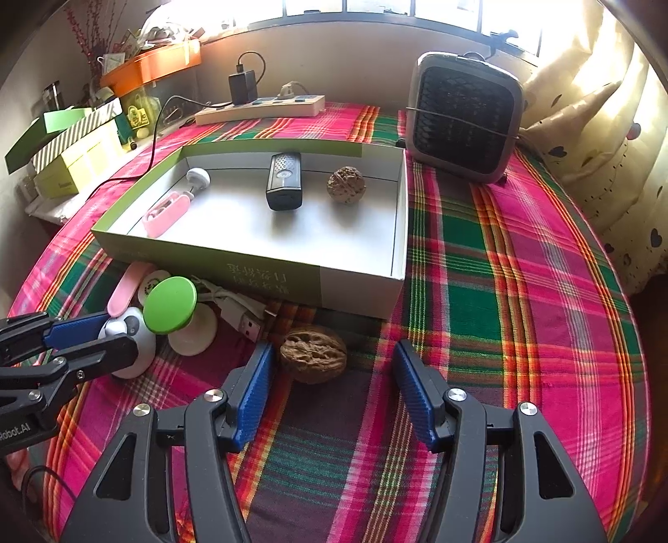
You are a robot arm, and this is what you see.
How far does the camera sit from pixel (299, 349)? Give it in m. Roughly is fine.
Its depth is about 0.10 m.
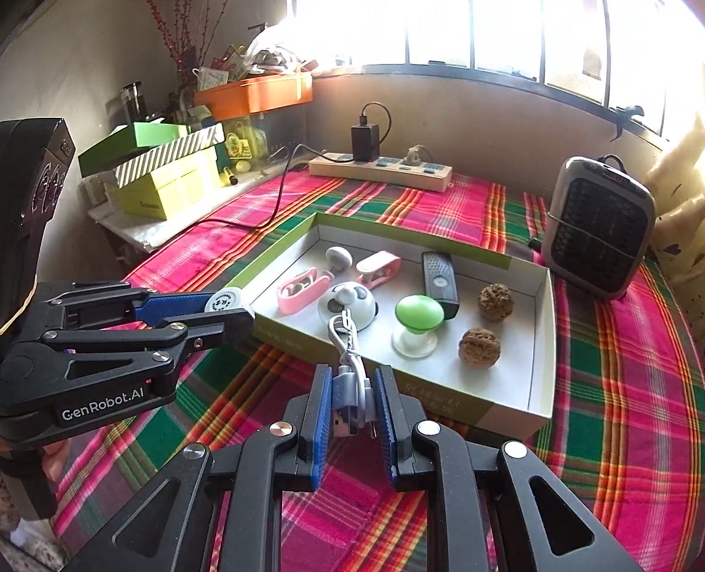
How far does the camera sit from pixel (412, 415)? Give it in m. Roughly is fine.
Its depth is about 0.08 m.
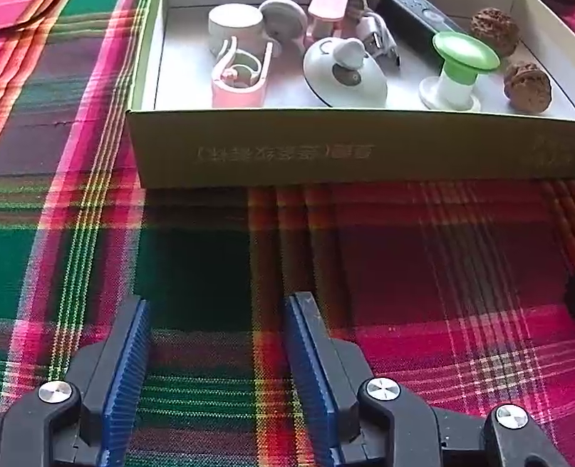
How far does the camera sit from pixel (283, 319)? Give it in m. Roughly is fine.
Its depth is about 0.13 m.
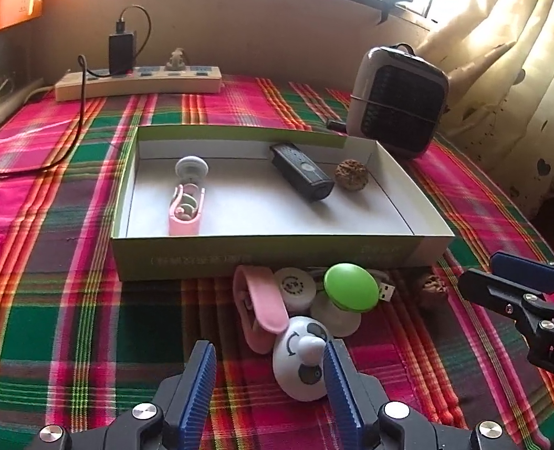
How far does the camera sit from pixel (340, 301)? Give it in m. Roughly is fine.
Its depth is about 0.16 m.
